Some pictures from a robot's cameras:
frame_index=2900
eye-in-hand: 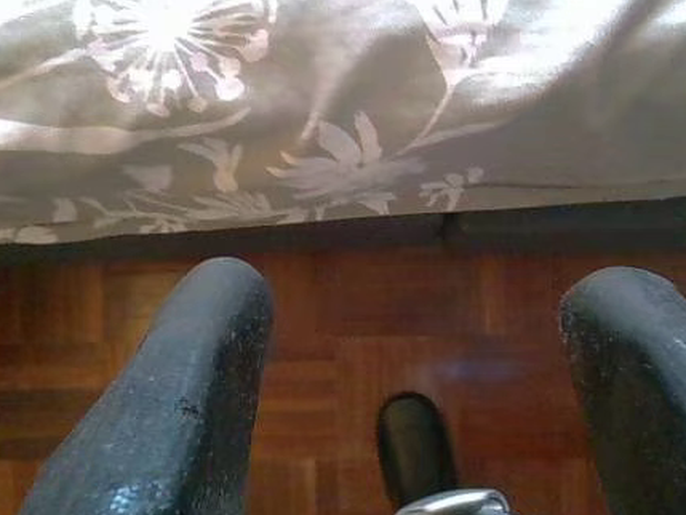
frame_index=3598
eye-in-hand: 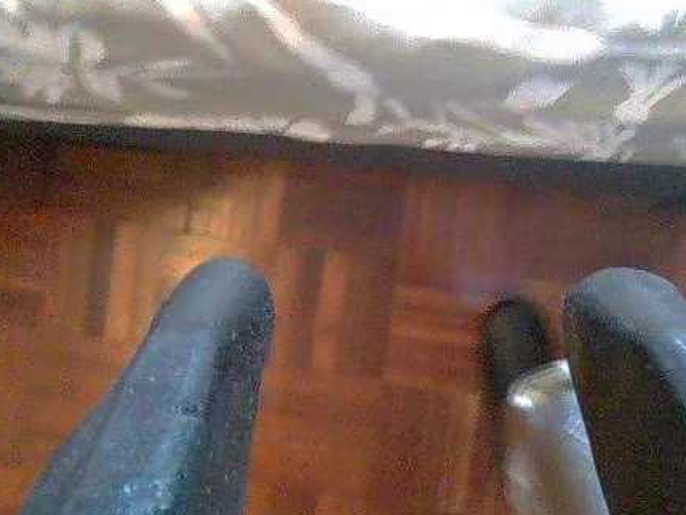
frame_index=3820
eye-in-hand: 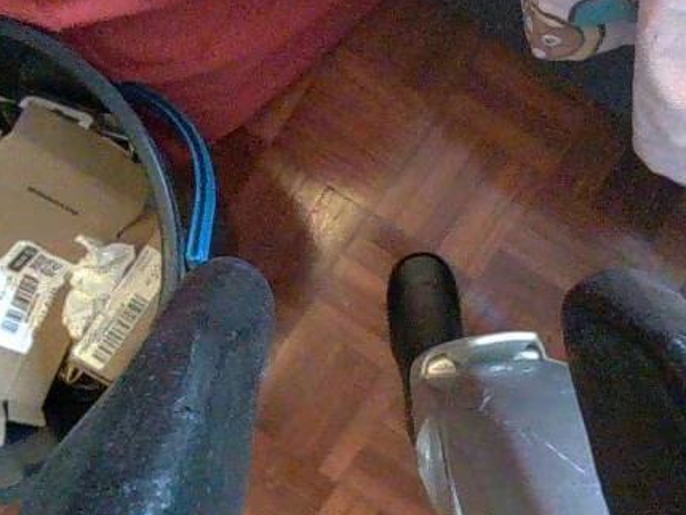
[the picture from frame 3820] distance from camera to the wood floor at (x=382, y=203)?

64.9 cm

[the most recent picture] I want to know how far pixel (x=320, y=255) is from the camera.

65.4 cm

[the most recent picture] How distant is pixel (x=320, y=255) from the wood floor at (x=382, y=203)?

8.1 cm

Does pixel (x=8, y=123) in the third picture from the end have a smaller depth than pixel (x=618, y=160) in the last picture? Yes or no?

yes

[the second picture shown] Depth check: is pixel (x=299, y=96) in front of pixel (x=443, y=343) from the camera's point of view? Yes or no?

yes

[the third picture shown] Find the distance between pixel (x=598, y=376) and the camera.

9.0 cm

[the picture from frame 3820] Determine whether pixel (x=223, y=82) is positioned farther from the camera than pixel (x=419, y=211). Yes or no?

no

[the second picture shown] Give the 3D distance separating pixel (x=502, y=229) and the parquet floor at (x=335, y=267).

17.9 cm

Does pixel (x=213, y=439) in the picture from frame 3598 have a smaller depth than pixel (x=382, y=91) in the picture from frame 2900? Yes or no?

yes

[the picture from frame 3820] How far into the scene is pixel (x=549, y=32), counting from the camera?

39.0 cm

